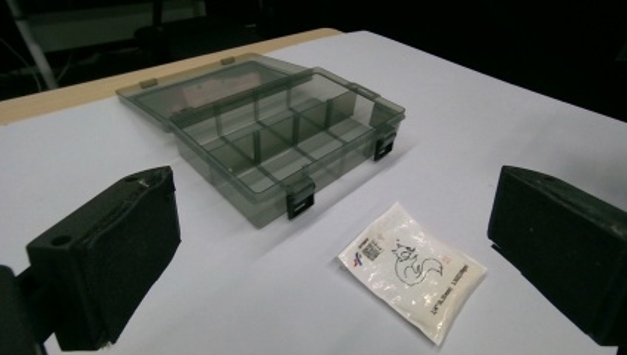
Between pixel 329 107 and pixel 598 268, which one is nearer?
pixel 598 268

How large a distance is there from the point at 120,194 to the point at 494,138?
0.417m

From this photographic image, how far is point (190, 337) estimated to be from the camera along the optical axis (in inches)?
7.30

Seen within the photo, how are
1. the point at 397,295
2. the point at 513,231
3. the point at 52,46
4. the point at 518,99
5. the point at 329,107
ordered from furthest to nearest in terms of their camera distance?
1. the point at 52,46
2. the point at 518,99
3. the point at 329,107
4. the point at 397,295
5. the point at 513,231

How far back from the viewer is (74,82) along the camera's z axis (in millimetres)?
1578

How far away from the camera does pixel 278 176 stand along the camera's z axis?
29.7 cm

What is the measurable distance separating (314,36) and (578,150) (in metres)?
0.495

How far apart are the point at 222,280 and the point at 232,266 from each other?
0.012 m

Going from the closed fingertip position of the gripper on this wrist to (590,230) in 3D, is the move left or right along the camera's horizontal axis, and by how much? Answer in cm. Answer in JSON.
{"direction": "right", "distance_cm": 4.6}

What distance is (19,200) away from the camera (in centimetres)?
24.7

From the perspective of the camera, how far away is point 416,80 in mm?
495

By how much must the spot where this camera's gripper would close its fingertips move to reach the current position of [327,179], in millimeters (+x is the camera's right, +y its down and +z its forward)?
(3, 0, 177)

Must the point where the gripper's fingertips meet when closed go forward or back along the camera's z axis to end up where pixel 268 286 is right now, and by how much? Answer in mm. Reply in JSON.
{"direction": "forward", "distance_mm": 104}

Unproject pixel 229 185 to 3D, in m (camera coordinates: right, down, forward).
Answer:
(-0.067, 0.006, 0.258)

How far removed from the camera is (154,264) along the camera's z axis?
0.247ft

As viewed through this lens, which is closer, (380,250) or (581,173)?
(380,250)

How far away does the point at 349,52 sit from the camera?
1.824 ft

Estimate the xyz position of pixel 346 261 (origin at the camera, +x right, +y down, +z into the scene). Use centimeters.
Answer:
(2.4, 5.9, 22.9)

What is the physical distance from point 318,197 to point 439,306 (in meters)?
0.127

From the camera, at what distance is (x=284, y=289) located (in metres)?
0.215

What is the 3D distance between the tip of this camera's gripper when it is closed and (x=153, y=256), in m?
0.062

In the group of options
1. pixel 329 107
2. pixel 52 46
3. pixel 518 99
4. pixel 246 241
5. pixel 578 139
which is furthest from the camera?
pixel 52 46

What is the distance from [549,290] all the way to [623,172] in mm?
412

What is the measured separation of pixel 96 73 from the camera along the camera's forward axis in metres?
1.670

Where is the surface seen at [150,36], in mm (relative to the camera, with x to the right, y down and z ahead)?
(-531, -459, 1034)

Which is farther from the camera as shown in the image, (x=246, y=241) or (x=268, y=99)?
(x=268, y=99)

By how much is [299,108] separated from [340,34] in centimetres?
31.1
